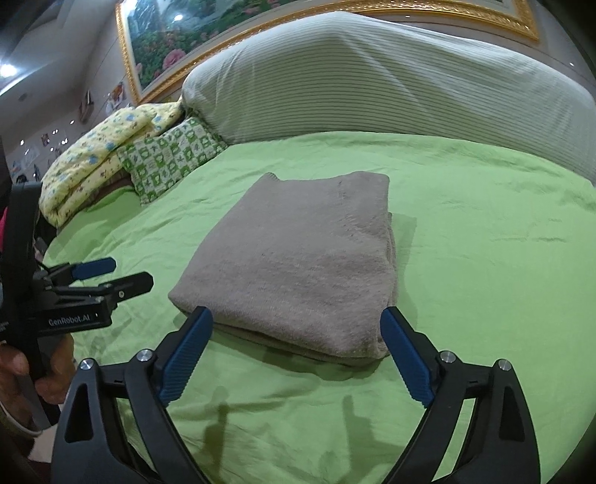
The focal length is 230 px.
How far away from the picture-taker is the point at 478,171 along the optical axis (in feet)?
1.079

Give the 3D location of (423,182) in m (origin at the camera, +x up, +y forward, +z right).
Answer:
(0.113, 0.342, 0.213)

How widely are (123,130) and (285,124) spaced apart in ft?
1.590

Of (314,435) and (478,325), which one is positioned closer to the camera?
(314,435)

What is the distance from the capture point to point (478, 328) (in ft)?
0.503

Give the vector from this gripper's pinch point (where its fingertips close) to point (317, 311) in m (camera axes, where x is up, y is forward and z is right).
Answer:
(-0.011, 0.041, 0.013)

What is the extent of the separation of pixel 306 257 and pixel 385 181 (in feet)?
0.532

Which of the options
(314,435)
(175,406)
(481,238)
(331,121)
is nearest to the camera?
(314,435)

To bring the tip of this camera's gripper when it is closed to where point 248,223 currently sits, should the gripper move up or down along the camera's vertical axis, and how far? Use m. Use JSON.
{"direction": "up", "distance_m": 0.065}

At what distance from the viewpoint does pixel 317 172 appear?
435 millimetres

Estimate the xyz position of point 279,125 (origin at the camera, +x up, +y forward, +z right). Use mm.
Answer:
(327, 553, -50)

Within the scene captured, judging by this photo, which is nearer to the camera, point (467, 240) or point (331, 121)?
point (467, 240)

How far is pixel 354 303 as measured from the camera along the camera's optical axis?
0.171m

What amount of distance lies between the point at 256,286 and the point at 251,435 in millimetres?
126

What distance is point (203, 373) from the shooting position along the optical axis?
0.603 ft

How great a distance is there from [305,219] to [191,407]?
22.5cm

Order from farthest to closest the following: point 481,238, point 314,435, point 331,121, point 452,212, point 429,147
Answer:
point 331,121, point 429,147, point 452,212, point 481,238, point 314,435

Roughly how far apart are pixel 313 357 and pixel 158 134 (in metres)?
0.768

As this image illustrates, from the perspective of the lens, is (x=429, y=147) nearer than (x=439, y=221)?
No

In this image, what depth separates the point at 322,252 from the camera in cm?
20.8

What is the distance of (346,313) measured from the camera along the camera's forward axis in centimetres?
16.6

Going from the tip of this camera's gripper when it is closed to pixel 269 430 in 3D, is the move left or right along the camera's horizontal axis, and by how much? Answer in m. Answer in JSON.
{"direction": "left", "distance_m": 0.023}

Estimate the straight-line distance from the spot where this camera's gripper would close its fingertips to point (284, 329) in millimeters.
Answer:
42

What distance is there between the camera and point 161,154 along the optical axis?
0.566 metres

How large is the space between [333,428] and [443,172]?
1.388 ft

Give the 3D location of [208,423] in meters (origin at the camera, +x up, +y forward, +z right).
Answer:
(-0.146, 0.141, -0.075)

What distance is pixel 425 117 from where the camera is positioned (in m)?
0.393
